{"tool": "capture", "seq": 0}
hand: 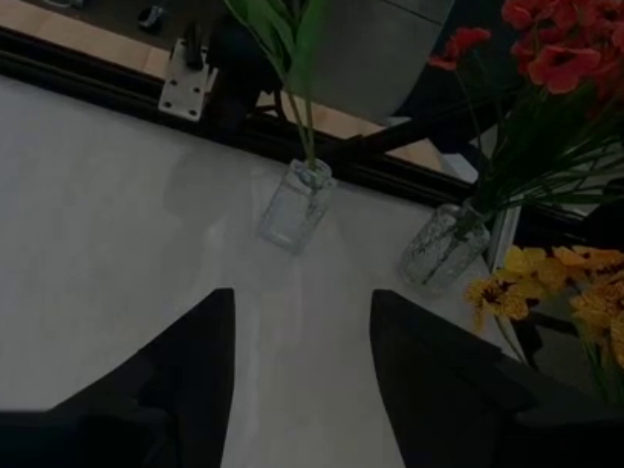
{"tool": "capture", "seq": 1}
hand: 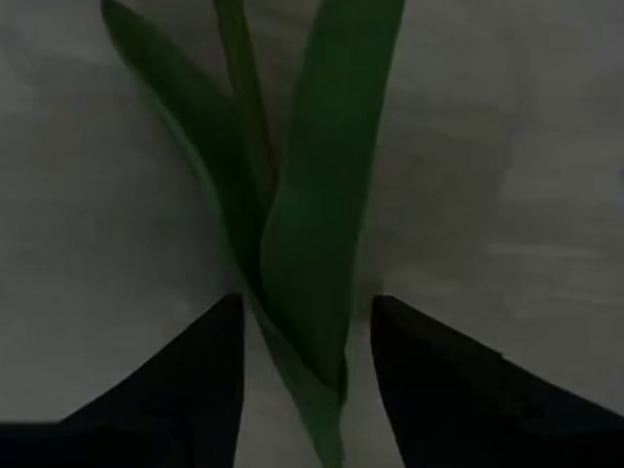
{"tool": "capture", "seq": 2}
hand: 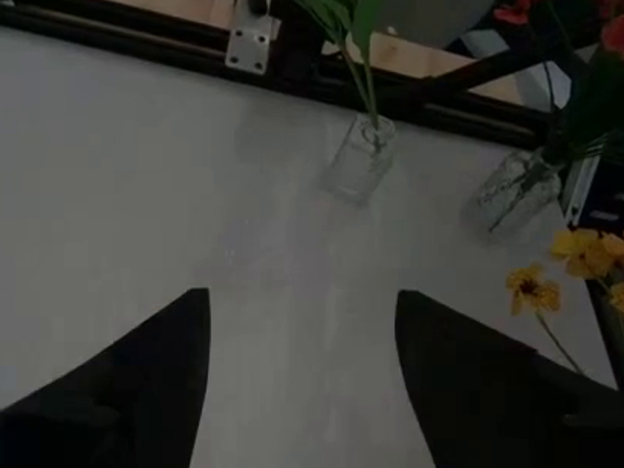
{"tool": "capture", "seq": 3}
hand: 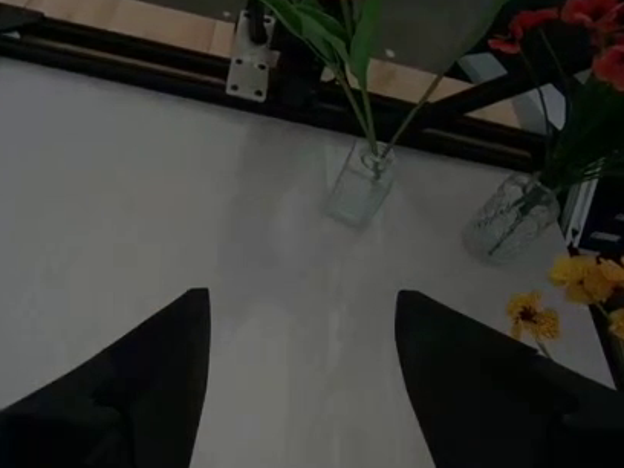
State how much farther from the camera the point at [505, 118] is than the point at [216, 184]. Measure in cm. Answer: 20.3
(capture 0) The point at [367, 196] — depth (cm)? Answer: 66.0
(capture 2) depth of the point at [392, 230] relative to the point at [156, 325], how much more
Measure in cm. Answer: 46.9
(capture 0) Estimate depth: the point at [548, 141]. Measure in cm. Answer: 42.6
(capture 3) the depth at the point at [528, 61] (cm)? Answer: 42.9
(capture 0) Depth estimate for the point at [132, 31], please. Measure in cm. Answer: 240.0
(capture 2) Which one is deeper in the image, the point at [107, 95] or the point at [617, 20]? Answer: point at [107, 95]
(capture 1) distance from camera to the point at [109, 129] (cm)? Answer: 9.8
